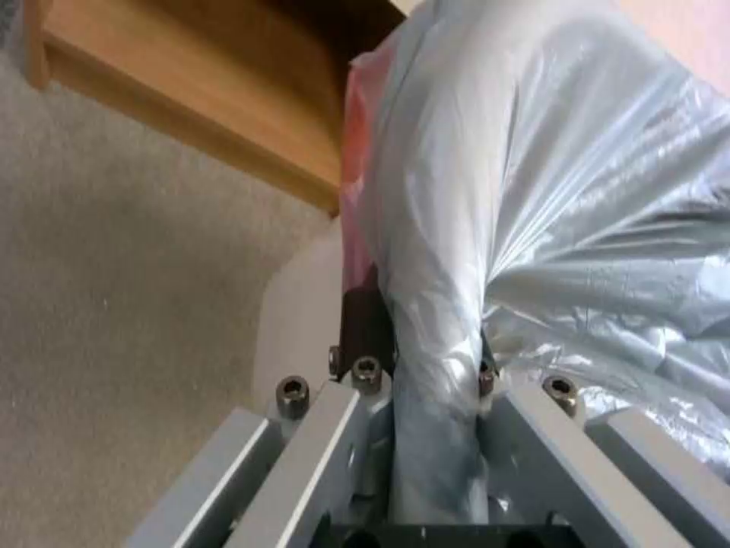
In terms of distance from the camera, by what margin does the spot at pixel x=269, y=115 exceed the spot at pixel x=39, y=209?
124 millimetres
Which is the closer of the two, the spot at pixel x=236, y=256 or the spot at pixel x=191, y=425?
The spot at pixel x=191, y=425
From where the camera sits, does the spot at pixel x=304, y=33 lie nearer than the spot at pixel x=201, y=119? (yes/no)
No
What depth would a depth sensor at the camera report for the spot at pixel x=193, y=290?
435 millimetres
